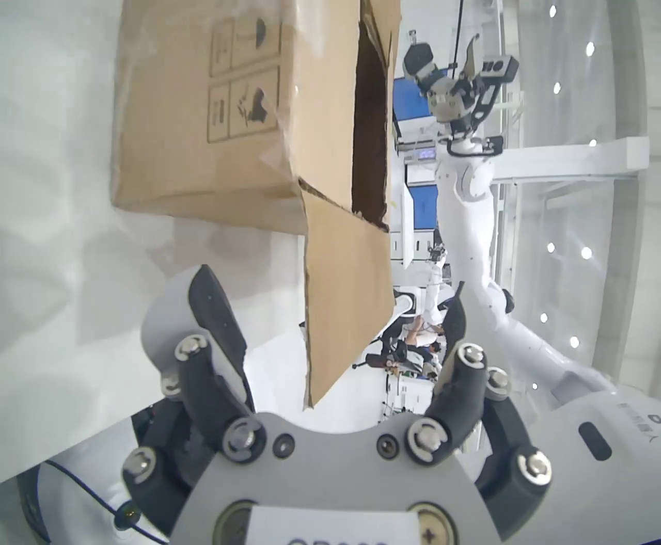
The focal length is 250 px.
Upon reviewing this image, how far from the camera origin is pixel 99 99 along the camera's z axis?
0.547 feet

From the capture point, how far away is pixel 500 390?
74 millimetres

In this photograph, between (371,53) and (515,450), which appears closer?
(515,450)

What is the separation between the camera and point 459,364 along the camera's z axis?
0.08 metres

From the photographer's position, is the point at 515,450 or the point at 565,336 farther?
the point at 565,336

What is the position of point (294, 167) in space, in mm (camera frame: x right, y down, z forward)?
(-21, -55, 127)

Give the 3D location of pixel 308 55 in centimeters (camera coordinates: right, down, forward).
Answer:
(-1.6, -11.9, 13.0)

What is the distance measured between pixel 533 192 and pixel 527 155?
147.0 centimetres

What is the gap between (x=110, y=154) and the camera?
17.8 centimetres

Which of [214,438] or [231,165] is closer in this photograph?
[214,438]

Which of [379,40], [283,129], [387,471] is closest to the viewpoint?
[387,471]

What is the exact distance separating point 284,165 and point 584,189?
6.68m

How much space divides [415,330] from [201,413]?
2.39m

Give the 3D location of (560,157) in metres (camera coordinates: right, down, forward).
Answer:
(3.806, -1.965, 3.930)

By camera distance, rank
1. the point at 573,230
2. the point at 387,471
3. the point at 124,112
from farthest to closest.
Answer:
the point at 573,230, the point at 124,112, the point at 387,471

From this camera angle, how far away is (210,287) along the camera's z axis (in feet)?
0.34

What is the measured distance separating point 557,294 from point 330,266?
7.28 metres

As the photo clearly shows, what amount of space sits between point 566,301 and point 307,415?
6.24m

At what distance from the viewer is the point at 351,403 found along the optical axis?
2.80 m

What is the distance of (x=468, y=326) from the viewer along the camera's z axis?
0.09 meters

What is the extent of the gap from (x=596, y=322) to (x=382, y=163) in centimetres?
657.9

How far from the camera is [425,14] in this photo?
7.809 ft

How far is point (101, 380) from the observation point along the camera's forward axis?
0.577 feet
